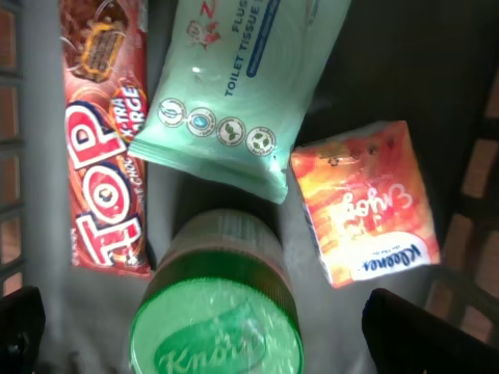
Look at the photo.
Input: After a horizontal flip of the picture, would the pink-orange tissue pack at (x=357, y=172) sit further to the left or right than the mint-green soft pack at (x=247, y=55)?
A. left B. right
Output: A.
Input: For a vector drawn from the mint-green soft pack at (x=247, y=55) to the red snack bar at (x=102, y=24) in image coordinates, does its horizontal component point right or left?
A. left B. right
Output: A.
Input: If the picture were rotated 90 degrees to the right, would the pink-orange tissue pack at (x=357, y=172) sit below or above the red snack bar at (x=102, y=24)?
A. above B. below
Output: B.
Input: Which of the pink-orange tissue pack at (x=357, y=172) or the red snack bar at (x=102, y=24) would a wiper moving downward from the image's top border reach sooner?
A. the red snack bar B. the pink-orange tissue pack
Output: A.
